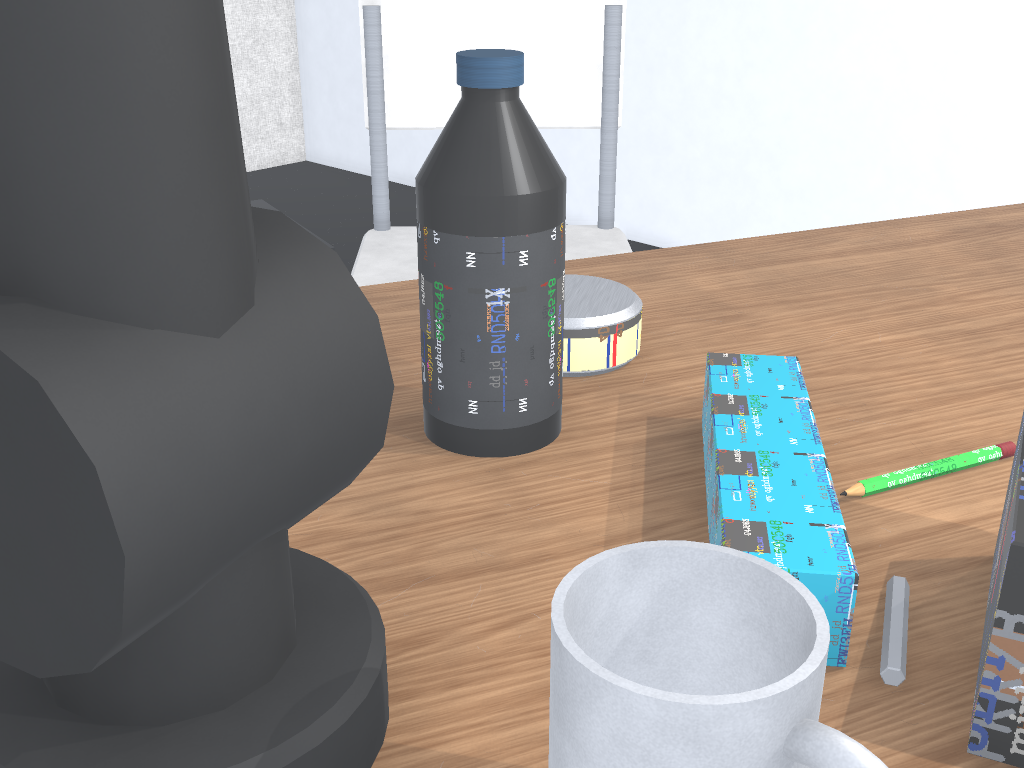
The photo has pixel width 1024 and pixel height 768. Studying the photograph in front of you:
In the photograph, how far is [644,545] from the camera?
29.6cm

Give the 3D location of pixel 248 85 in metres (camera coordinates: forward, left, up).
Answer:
(4.184, 0.993, 1.125)

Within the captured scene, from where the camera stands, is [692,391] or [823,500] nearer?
[823,500]

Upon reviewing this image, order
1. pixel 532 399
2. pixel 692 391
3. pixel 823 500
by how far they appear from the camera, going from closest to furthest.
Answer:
1. pixel 823 500
2. pixel 532 399
3. pixel 692 391

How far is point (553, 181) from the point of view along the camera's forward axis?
1.626ft

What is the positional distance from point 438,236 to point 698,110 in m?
2.79

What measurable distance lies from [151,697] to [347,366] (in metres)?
0.11

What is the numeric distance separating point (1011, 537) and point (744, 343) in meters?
0.35

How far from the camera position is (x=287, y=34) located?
4.25 meters

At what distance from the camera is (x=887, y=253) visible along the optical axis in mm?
836

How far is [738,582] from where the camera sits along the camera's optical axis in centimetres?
29.4

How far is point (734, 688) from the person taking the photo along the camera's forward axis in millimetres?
306

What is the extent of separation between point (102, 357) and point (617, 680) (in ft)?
0.45

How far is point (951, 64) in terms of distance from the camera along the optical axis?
2.62 m

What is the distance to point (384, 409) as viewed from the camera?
335mm

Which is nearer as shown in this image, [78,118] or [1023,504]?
[78,118]

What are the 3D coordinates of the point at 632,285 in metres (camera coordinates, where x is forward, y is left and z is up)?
(0.768, -0.083, 0.068)
